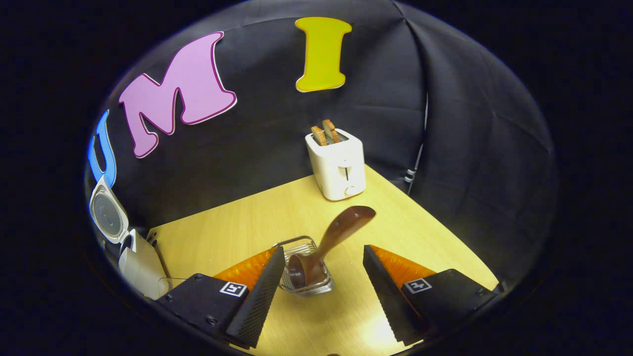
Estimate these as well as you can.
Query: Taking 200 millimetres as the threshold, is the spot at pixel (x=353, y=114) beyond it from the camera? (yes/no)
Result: Yes.
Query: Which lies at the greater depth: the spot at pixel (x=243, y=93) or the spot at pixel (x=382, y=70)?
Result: The spot at pixel (x=382, y=70).
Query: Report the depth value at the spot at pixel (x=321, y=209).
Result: ~442 millimetres.
